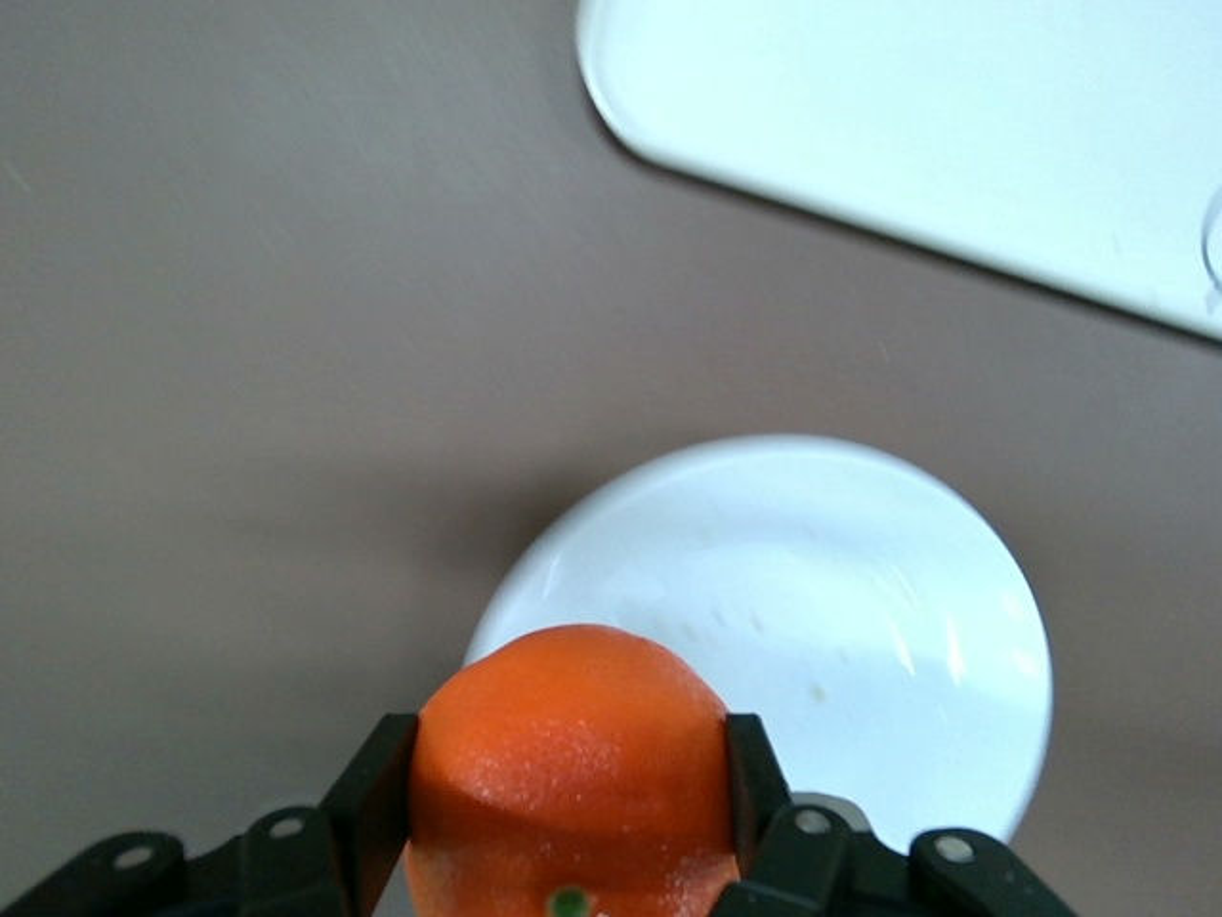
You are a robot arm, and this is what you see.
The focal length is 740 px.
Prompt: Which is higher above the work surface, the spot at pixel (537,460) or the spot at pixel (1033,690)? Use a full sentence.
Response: Of the spot at pixel (537,460) and the spot at pixel (1033,690), the spot at pixel (1033,690) is higher.

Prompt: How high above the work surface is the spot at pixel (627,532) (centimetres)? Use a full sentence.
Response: Measured up from the work surface, the spot at pixel (627,532) is at 1.6 centimeters.

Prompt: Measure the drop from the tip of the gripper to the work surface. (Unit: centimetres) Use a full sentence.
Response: To bring its tips level with the work surface, the hand must descend 12.3 centimeters.

